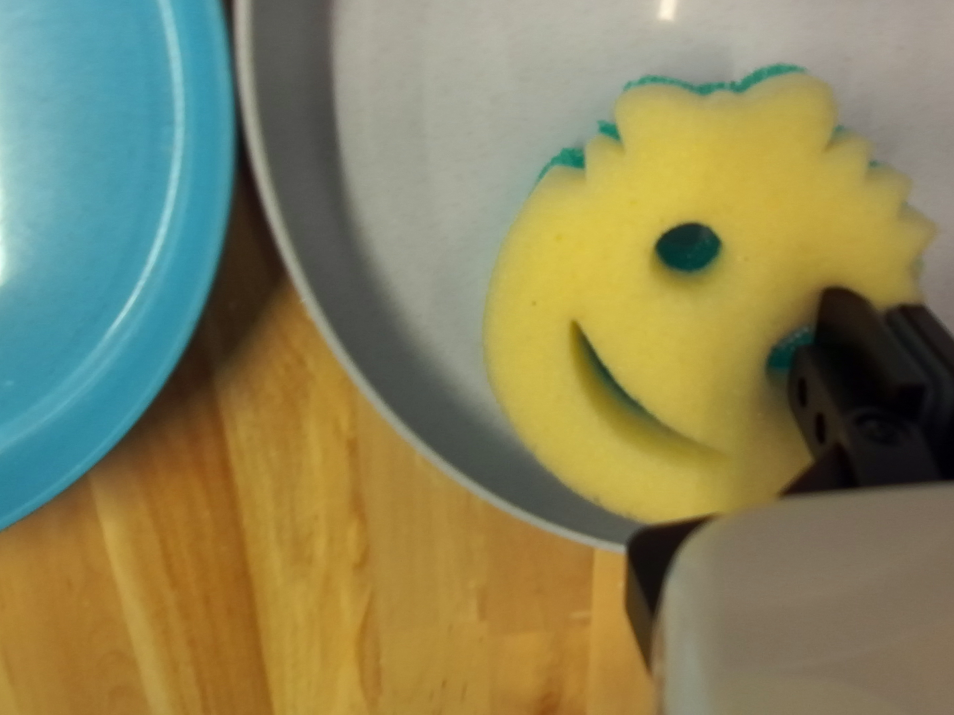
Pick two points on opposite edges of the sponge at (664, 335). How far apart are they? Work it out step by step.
True span ≈ 10.2 cm
Edge pixels: (565, 484), (829, 89)
Apparent span = √((829 - 565)² + (484 - 89)²) = 475 px
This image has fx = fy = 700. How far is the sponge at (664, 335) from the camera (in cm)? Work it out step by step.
Distance = focal length · true span / apparent span = 700 · 10.2 / 475 = 15.0 cm
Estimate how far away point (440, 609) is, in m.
0.23
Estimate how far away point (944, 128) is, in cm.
19.7
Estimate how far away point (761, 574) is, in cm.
7.1
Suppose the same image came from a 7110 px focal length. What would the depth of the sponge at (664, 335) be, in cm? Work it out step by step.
Distance = focal length · true span / apparent span = 7110 · 10.2 / 475 = 152.7 cm
